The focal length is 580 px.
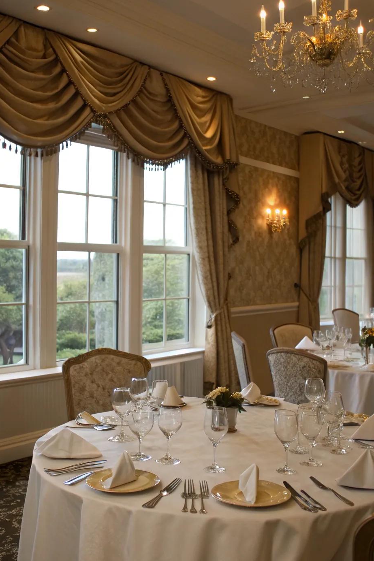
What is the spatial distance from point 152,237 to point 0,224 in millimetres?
1678

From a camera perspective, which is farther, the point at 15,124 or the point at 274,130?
the point at 274,130

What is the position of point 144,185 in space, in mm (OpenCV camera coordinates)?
(-404, -903, 5448)

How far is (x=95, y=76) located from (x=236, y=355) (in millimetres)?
2418

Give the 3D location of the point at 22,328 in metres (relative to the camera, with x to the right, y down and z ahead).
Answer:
(-1.29, 0.37, 4.51)

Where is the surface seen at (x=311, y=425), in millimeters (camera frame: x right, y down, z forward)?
(407, 474, 1894)

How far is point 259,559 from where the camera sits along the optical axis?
1609mm

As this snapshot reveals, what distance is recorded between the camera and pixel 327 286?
8.63m

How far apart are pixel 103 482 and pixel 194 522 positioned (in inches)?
14.5

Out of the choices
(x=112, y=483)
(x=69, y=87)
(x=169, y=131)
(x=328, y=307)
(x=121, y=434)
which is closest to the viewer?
(x=112, y=483)

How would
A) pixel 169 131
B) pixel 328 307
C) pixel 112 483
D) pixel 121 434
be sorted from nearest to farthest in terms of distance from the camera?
pixel 112 483 → pixel 121 434 → pixel 169 131 → pixel 328 307

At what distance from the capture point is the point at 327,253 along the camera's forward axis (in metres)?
8.55

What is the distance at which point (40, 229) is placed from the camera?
14.8 feet

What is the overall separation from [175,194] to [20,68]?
2217 mm

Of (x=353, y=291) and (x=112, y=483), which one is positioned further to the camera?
(x=353, y=291)

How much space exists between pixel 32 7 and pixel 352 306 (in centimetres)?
694

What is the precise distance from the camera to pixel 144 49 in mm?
4586

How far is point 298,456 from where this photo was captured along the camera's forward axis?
2128mm

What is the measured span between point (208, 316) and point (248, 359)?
2.12 meters

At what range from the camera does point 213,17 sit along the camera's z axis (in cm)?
455

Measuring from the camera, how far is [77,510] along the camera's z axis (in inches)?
71.7

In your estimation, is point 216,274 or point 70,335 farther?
point 216,274

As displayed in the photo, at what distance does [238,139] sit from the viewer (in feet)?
21.3
